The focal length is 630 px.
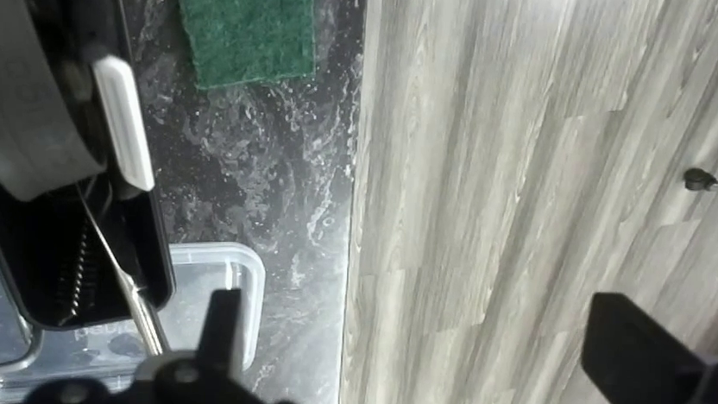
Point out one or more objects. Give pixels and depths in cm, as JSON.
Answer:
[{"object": "slim silvery utensil", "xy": [129, 284], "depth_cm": 24.7}]

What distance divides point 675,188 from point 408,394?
114.3 cm

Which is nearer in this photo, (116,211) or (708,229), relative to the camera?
(116,211)

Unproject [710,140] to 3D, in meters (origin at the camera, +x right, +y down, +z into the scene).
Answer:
(1.012, -0.175, 1.953)

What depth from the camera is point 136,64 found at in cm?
35.5

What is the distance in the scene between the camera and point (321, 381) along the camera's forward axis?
600 millimetres

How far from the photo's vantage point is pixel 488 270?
2044mm

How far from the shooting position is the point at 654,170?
6.465 ft

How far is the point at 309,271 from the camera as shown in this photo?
500 millimetres

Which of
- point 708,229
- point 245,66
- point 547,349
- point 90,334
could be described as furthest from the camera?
point 547,349

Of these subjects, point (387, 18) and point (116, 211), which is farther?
point (387, 18)

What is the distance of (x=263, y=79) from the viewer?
1.214 ft

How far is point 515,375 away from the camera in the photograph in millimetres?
2532

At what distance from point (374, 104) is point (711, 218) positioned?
138.3 centimetres

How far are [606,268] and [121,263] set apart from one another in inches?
86.92

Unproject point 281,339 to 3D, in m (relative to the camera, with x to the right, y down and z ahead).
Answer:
(-0.068, 0.120, 0.543)

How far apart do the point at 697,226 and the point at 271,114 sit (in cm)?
218.5

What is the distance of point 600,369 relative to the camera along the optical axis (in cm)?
15.8
